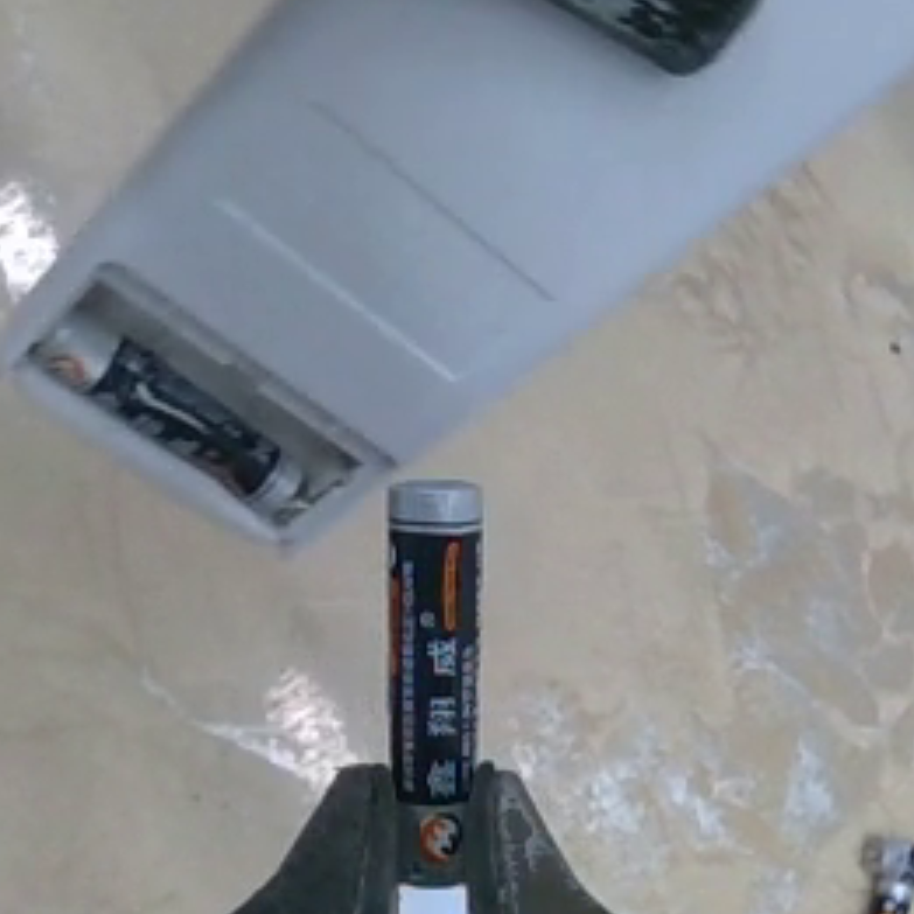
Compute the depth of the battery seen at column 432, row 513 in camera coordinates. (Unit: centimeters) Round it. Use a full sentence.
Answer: The camera sees the battery seen at column 432, row 513 at a depth of 14 cm.
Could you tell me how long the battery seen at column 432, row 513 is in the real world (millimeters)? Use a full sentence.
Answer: The longest visible dimension of the battery seen at column 432, row 513 is 41 mm.
